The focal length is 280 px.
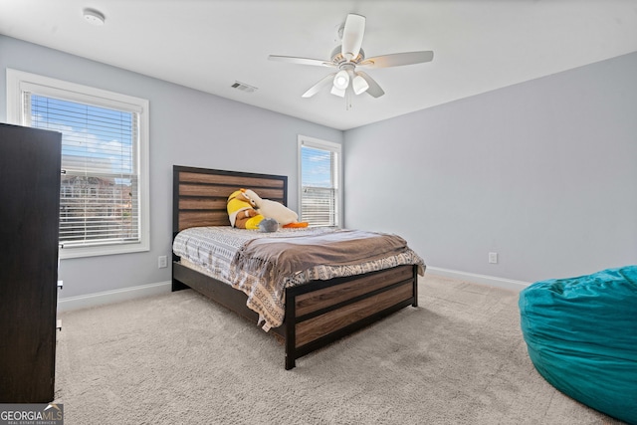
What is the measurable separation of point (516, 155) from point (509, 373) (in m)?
2.63

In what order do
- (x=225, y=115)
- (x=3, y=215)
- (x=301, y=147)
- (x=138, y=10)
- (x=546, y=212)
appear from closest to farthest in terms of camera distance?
(x=3, y=215), (x=138, y=10), (x=546, y=212), (x=225, y=115), (x=301, y=147)

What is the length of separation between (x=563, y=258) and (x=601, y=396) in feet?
7.13

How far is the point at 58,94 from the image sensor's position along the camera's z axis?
8.50ft

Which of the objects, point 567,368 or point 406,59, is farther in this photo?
point 406,59

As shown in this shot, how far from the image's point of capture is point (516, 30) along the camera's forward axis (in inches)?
88.8

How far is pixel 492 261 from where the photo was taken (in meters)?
3.52

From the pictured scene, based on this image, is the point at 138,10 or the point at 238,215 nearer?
the point at 138,10

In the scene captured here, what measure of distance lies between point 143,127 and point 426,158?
366cm

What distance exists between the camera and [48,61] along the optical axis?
2553 millimetres

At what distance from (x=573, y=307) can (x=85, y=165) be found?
394 cm

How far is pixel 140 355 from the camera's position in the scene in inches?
73.4

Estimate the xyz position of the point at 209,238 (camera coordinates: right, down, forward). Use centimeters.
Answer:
(-102, 24, 262)

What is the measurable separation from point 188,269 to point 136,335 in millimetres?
845

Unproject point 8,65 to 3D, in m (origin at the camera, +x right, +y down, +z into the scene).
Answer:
(-2.63, -1.25, 2.38)

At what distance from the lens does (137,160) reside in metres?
3.06

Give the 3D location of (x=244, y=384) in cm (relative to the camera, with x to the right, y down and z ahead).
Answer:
(-42, 96, 157)

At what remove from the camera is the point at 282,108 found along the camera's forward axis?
411cm

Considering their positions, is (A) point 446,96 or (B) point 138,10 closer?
(B) point 138,10

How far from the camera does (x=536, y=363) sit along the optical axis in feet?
5.32

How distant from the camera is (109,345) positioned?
200 centimetres

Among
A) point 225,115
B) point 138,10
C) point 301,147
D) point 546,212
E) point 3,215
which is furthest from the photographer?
point 301,147

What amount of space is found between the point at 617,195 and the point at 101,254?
16.7 ft
